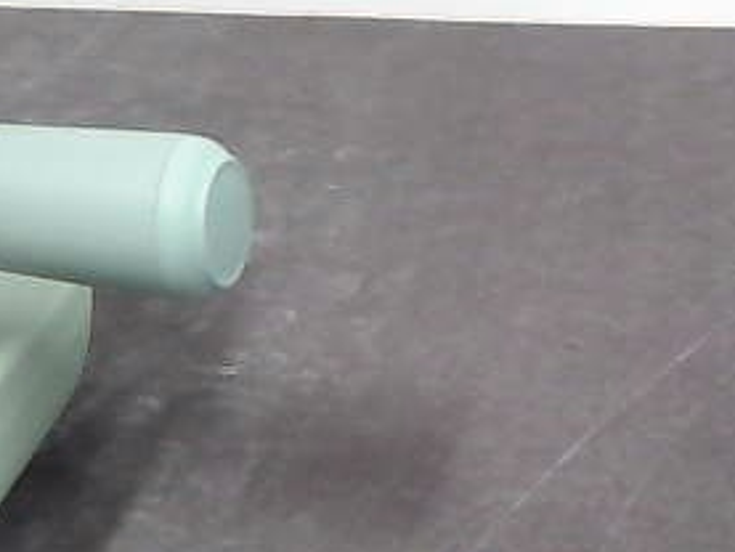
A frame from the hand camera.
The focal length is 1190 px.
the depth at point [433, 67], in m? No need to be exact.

about 0.64 m

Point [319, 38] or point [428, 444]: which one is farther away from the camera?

point [319, 38]

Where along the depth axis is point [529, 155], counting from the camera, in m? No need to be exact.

about 0.53 m

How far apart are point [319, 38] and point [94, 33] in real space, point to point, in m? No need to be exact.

about 0.13 m

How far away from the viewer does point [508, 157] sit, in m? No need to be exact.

about 0.53 m

